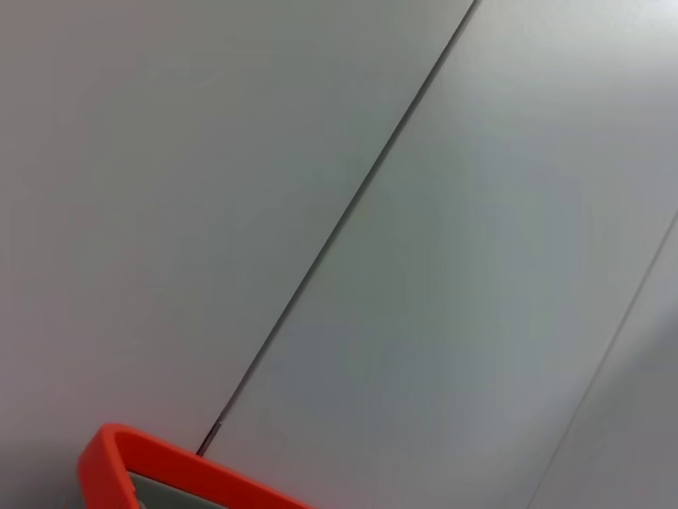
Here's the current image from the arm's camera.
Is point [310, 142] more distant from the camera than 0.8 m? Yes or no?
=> No
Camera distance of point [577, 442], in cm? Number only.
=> 73.9
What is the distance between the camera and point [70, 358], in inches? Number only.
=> 16.7
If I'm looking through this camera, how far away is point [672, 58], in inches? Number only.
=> 29.0
